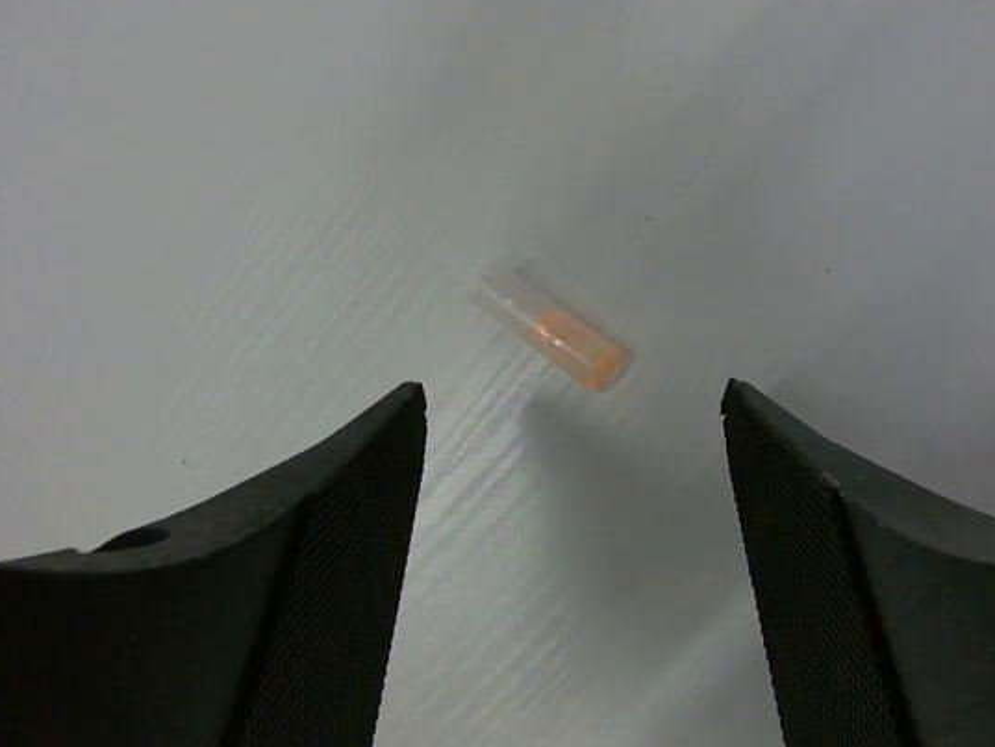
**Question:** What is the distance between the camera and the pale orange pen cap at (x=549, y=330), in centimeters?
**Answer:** Approx. 18.4 centimeters.

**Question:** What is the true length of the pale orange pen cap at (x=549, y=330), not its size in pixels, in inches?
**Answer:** Approx. 1.8 inches.

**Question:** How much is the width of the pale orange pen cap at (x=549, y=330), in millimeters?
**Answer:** Approx. 14 millimeters.

